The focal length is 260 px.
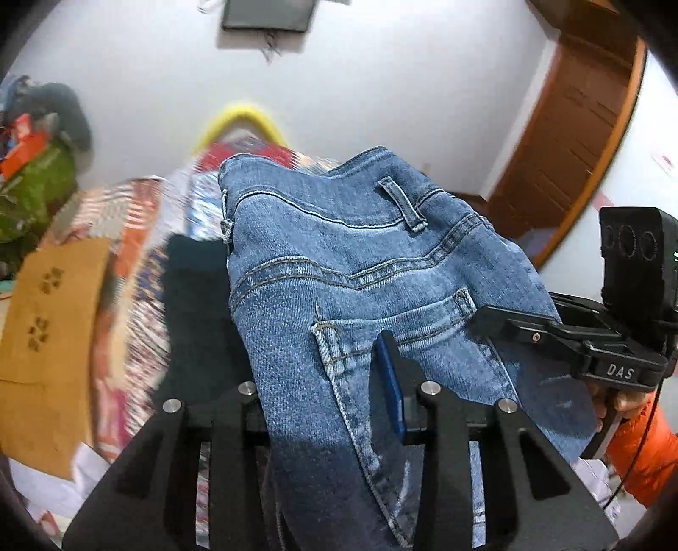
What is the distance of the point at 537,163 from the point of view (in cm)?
151.1

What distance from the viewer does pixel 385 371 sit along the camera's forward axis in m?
0.094

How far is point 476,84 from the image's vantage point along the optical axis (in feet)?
4.134

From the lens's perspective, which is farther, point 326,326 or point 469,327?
point 469,327

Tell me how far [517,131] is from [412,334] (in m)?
2.483

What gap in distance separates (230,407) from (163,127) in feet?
4.640

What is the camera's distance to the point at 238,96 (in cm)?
97.7

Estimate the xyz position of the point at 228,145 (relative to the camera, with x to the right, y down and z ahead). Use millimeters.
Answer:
(-288, -332, 573)

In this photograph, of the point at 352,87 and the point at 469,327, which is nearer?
the point at 469,327

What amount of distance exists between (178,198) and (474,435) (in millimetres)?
594

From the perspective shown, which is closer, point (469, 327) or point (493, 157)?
point (469, 327)

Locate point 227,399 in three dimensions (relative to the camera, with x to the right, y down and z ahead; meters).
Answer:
(-0.037, 0.041, 0.072)

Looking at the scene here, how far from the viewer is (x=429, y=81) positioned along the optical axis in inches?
47.16

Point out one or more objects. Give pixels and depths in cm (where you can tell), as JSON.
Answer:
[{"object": "blue jeans", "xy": [351, 263], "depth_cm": 14.1}, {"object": "wooden door", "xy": [568, 123]}, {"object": "dark garment", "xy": [190, 305], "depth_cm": 31.1}]

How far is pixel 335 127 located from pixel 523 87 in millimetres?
1702

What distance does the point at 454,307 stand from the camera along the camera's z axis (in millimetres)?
142

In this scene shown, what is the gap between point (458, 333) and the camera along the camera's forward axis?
0.134 m

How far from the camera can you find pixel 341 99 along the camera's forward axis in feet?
3.858
